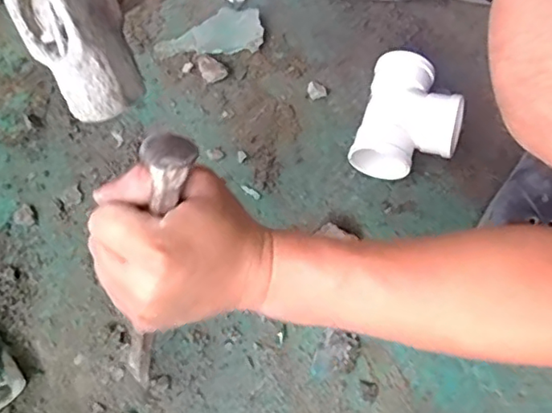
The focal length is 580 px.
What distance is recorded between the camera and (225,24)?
598mm

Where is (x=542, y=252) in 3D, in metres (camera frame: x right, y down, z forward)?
(0.155, 0.027, 0.336)

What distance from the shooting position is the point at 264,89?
23.05 inches

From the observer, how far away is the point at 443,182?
1.793 ft

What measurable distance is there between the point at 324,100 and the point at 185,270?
32.1cm

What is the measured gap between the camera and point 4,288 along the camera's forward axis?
50.6cm

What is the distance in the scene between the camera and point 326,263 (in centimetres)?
34.1

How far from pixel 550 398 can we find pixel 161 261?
0.356 m

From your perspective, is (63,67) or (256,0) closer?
(63,67)

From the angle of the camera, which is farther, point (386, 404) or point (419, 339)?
point (386, 404)

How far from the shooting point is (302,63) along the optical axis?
23.42 inches

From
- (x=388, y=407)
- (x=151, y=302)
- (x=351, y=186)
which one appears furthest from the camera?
(x=351, y=186)

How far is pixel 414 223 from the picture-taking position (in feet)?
1.741

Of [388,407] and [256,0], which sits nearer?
[388,407]

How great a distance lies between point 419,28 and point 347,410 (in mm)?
388

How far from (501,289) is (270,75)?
0.344 m

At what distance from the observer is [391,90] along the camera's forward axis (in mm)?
530

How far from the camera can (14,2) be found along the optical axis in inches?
10.41

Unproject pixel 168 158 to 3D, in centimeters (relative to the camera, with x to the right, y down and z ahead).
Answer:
(-5.4, -2.4, 28.9)

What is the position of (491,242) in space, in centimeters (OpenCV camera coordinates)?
(12.9, 2.1, 34.5)

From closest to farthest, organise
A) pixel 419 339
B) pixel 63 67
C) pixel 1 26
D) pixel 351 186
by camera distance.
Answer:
pixel 63 67 → pixel 419 339 → pixel 351 186 → pixel 1 26

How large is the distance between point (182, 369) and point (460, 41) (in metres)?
0.423

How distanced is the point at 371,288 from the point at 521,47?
18.1 cm
